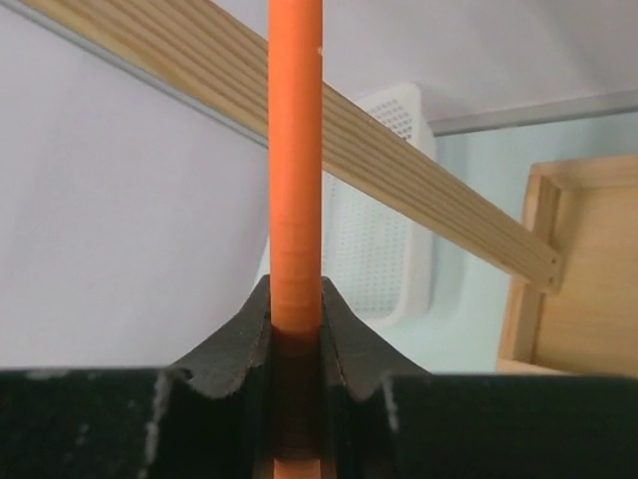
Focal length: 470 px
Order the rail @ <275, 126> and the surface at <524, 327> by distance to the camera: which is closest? Pretty sure it's the rail @ <275, 126>.
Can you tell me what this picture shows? A dark gripper holds an upright orange rod in front of a slanting wooden beam, with a white perforated basket and a wooden tray or box on a pale surface behind.
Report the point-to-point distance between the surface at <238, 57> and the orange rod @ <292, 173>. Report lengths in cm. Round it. I'd say 18 centimeters.
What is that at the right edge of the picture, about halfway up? A shallow wooden tray or box
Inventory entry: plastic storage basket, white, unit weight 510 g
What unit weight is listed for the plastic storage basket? The listed unit weight is 510 g.
